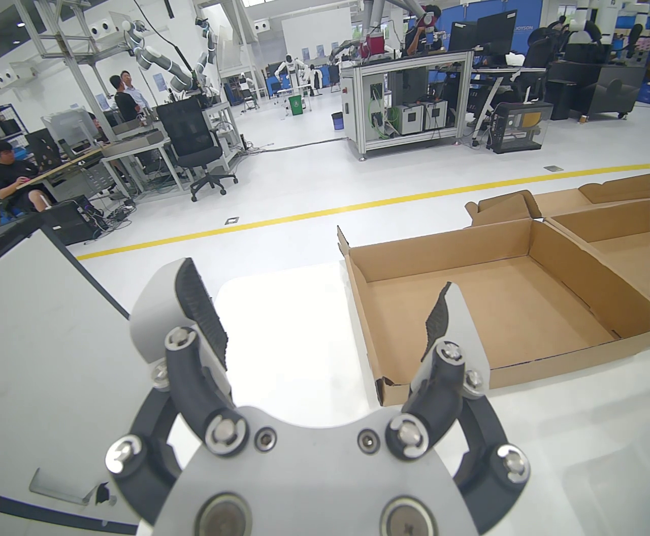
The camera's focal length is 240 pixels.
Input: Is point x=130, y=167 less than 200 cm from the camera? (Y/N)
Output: N
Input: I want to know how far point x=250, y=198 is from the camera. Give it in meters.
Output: 2.680 m or so.
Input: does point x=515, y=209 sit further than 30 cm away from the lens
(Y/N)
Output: Y
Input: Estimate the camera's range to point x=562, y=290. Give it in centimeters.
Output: Roughly 33.7 cm from the viewpoint.
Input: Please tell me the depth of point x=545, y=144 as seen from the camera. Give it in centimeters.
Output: I'd estimate 253.0 cm.
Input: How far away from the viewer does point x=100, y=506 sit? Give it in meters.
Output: That's 0.285 m.
